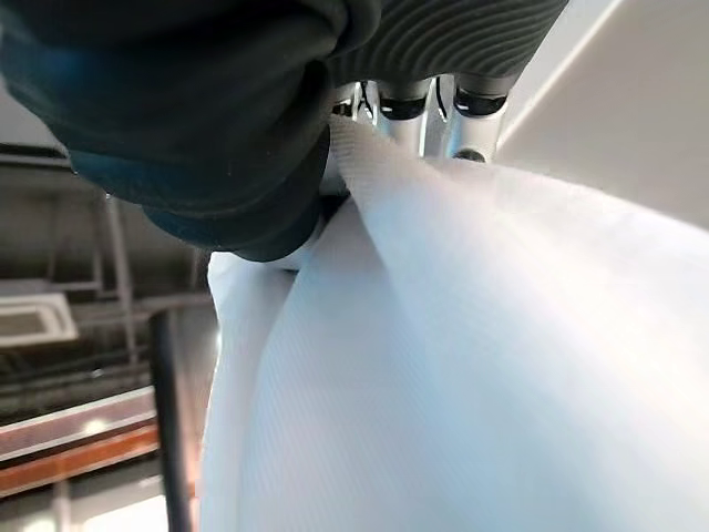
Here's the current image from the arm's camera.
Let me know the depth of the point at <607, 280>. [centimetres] 10.0 cm.
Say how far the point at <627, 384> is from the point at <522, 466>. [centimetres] 2.9 cm.
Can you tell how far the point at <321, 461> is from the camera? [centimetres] 8.7 cm.
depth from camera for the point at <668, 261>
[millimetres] 102 mm.
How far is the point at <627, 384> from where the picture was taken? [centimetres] 7.7 cm.
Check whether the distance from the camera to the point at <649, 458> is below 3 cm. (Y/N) N.
